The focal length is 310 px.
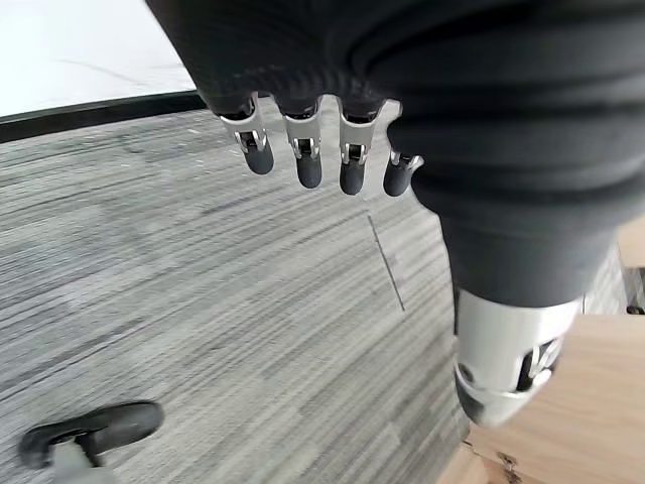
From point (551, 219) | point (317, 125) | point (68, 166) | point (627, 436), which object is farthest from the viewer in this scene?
point (627, 436)

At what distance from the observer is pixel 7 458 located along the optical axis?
0.422m

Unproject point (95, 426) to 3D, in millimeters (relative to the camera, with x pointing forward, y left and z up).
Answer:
(473, 353, -249)

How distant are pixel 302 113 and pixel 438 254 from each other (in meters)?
0.911

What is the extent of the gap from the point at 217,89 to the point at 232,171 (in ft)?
1.920

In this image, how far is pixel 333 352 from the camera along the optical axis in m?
0.731

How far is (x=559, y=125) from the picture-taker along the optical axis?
0.044 m

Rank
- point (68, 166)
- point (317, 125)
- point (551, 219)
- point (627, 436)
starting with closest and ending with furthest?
point (551, 219) < point (317, 125) < point (68, 166) < point (627, 436)

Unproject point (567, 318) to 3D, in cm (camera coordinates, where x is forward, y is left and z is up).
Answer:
(6.1, -4.6, -1.1)

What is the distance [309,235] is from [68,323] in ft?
1.479

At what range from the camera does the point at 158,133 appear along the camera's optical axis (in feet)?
1.847

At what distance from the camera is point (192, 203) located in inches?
23.04

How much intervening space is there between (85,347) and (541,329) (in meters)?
0.603

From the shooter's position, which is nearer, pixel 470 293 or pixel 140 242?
pixel 470 293

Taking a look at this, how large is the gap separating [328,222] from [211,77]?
673 mm

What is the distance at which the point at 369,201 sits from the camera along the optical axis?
0.830 m

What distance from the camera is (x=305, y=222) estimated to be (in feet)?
2.353

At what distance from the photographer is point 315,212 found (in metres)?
0.734

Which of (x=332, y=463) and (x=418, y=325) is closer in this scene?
(x=332, y=463)

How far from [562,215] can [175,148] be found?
2.118ft

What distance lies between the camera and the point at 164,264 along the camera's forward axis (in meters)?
0.551

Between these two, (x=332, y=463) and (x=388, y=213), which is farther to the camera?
(x=388, y=213)

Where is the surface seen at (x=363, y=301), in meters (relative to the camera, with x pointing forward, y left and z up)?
(0.792, -0.083, -0.105)
